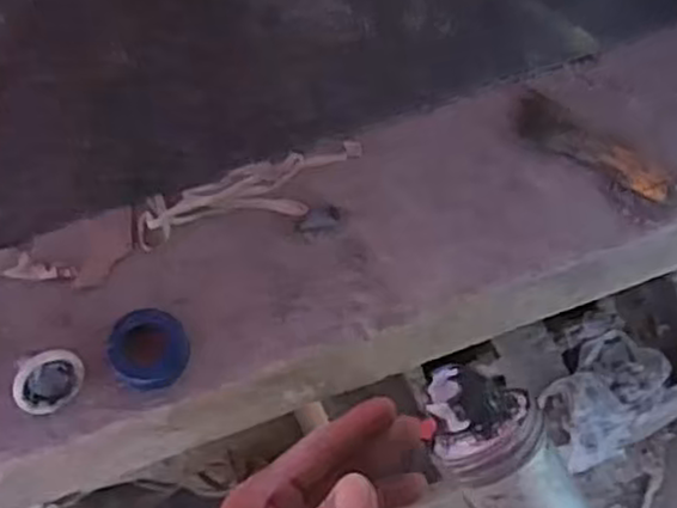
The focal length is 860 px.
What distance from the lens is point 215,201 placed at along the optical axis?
782 mm

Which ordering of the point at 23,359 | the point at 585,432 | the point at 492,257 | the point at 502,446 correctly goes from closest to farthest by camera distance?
1. the point at 502,446
2. the point at 23,359
3. the point at 492,257
4. the point at 585,432

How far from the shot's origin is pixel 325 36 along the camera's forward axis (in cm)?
80.3

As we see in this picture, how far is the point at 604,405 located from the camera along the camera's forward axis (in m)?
1.066

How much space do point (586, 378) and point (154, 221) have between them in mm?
602

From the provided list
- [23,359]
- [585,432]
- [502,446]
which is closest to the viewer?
[502,446]

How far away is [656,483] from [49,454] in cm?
105.0

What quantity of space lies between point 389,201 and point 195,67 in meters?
0.214

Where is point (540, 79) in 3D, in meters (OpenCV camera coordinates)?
(0.199, -0.173, 0.844)

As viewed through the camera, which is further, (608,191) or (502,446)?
(608,191)

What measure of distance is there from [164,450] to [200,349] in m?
0.130

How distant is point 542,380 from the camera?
1082mm

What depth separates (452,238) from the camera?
2.597ft

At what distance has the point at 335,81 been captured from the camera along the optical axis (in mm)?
812

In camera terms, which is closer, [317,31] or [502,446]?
[502,446]

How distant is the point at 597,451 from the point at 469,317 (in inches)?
14.95

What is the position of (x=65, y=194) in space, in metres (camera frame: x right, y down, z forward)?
(-0.240, -0.053, 0.765)

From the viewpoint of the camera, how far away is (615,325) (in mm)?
1134

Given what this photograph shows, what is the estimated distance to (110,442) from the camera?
0.741m

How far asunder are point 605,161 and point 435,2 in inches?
8.71

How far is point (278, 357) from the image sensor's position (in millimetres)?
727

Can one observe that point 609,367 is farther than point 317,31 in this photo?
Yes

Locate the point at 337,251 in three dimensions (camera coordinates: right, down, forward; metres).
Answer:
(0.000, -0.002, 0.764)
